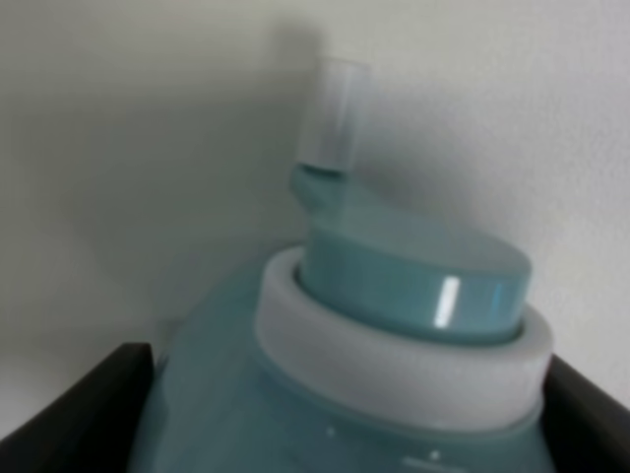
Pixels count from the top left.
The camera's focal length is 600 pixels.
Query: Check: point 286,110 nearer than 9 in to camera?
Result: yep
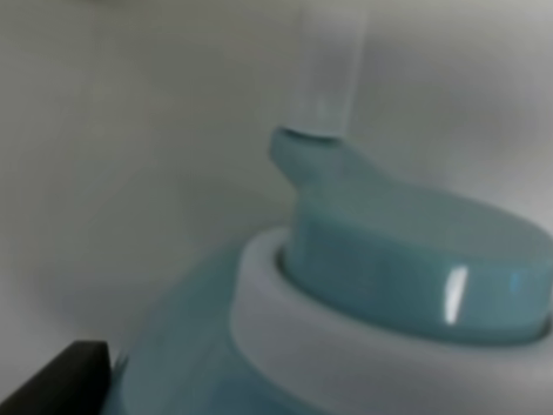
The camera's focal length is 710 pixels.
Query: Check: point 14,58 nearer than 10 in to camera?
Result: yep
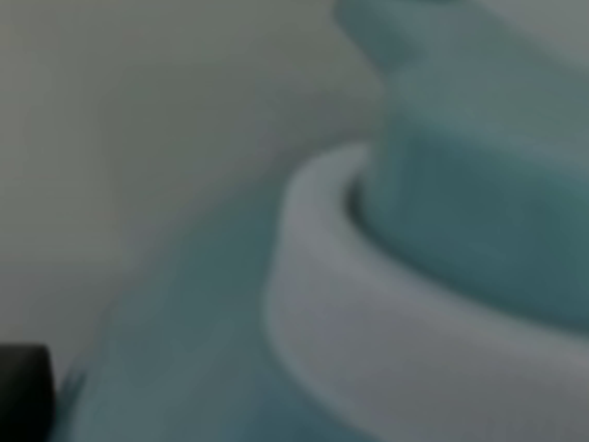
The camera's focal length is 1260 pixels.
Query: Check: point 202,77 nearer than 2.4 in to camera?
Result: nope
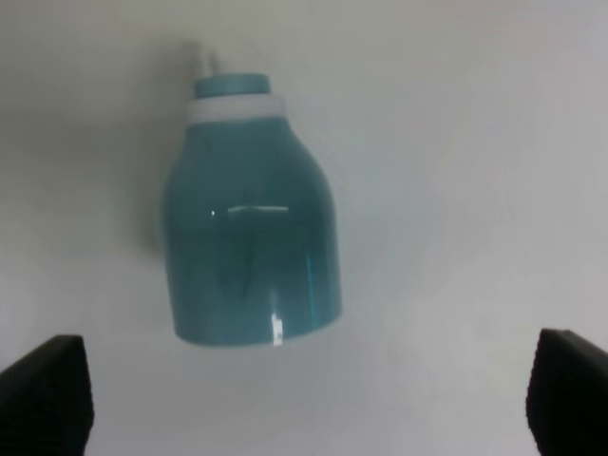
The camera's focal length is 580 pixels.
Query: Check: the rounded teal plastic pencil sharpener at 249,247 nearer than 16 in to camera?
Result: yep
